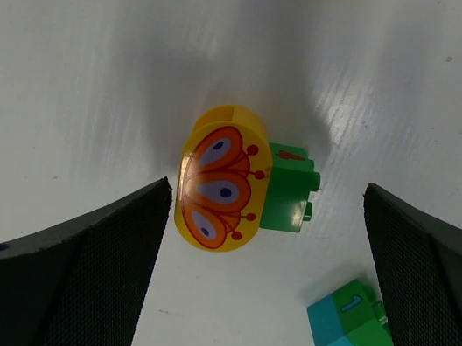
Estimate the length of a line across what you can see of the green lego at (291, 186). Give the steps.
Real span ≈ 4.1 cm
Edge pixels: (286, 230), (297, 148)
Apparent span = sqrt((297 - 286)^2 + (230 - 148)^2) = 83 px
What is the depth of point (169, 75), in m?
0.160
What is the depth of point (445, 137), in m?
0.184
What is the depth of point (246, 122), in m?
0.148
